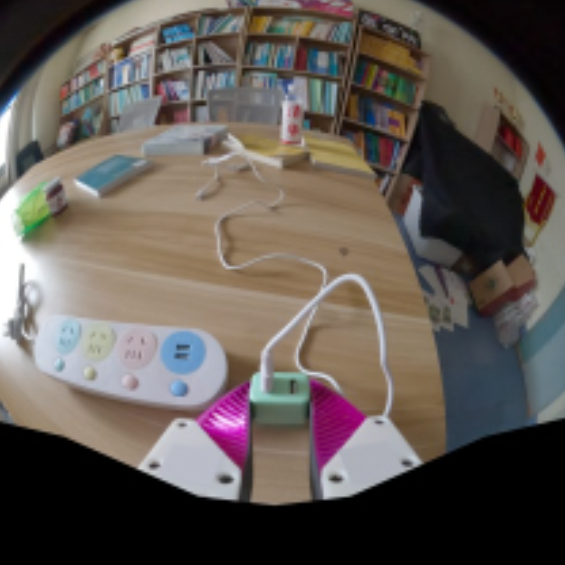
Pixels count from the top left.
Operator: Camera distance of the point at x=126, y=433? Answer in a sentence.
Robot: The distance between the lens and the point at x=126, y=433 is 147 mm.
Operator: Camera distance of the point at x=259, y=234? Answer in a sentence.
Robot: The distance between the lens and the point at x=259, y=234 is 345 mm.
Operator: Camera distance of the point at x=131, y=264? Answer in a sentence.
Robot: The distance between the lens and the point at x=131, y=264 is 278 mm.
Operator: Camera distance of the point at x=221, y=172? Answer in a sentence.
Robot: The distance between the lens and the point at x=221, y=172 is 476 mm.
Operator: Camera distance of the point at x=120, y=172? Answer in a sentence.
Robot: The distance between the lens and the point at x=120, y=172 is 434 mm.
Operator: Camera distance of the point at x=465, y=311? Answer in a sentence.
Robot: The distance between the lens and the point at x=465, y=311 is 1266 mm.
